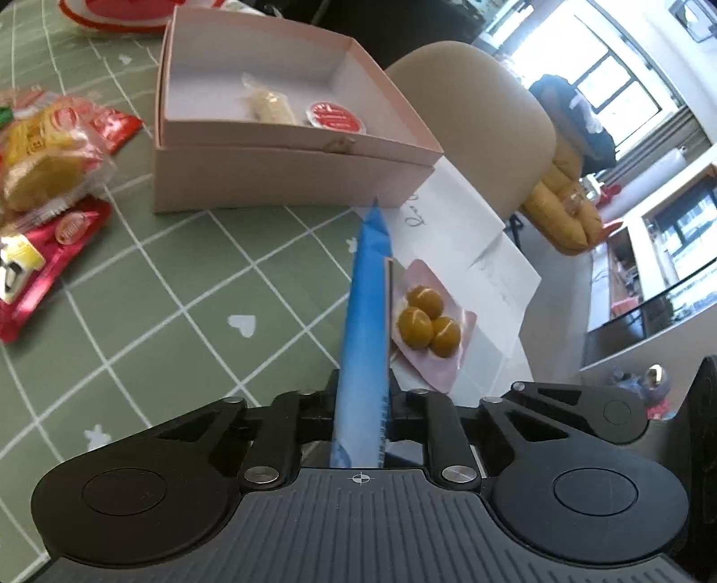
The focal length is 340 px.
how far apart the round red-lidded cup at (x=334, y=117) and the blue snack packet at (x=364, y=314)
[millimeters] Around 232 mm.
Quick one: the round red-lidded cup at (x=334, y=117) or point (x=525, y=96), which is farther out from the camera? Looks like point (x=525, y=96).
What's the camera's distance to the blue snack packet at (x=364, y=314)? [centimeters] 11.7 cm.
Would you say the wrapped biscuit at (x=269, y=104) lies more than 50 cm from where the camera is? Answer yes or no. no
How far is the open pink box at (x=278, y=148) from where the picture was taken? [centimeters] Estimated at 16.8 cm.
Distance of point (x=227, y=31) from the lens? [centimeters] It's roughly 22.2 cm from the lens.
